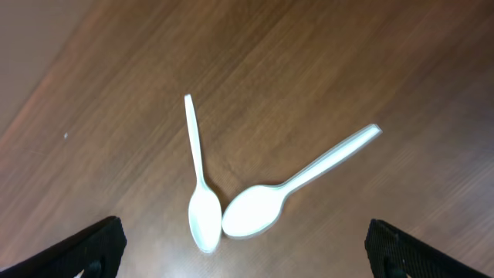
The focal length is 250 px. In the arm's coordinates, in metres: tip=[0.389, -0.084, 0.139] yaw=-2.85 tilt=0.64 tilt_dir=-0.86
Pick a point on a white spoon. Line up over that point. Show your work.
White spoon: pixel (252, 211)
Spot straight below the gripper: (291, 198)
Error right in the image ~ -0.035 m
Error up in the image ~ -0.012 m
Image right, in the arm's axes = (cos(yaw), sin(yaw)) = (cos(-2.85), sin(-2.85)) = (-0.958, -0.287)
Image up, in the arm's axes = (-sin(yaw), cos(yaw)) = (0.287, -0.958)
Move = error right * image right + error up * image up = -0.035 * (-0.958, -0.287) + (-0.012) * (0.287, -0.958) = (0.030, 0.022) m
New position = tip + move = (0.389, -0.084) + (0.030, 0.022) = (0.419, -0.062) m
Length of the move = sqrt(0.030**2 + 0.022**2) = 0.037 m
Lined up to begin with (within 0.02 m)? 0.037 >= 0.02, so no
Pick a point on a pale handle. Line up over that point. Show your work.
Pale handle: pixel (347, 147)
Spot straight below the gripper: (291, 198)
Error right in the image ~ 0.053 m
Error up in the image ~ 0.047 m
Image right, in the arm's axes = (cos(yaw), sin(yaw)) = (cos(-2.85), sin(-2.85)) = (-0.958, -0.287)
Image up, in the arm's axes = (-sin(yaw), cos(yaw)) = (0.287, -0.958)
Move = error right * image right + error up * image up = 0.053 * (-0.958, -0.287) + 0.047 * (0.287, -0.958) = (-0.037, -0.060) m
New position = tip + move = (0.389, -0.084) + (-0.037, -0.060) = (0.352, -0.144) m
Length of the move = sqrt((-0.037)**2 + (-0.060)**2) = 0.070 m
Lined up to begin with (within 0.02 m)? 0.070 >= 0.02, so no
